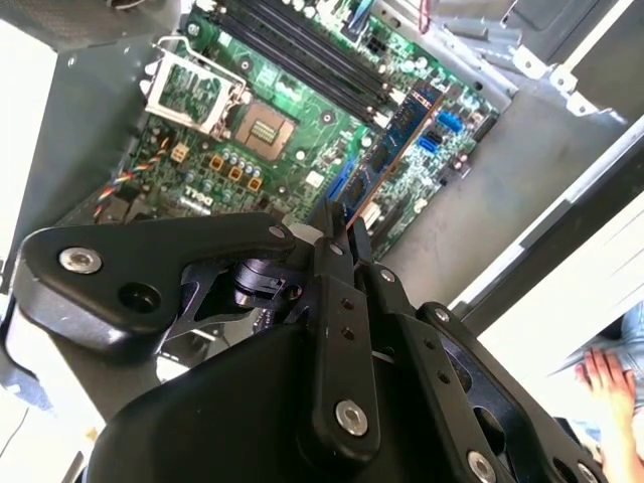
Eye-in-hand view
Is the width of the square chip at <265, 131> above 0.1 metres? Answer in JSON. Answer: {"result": false}
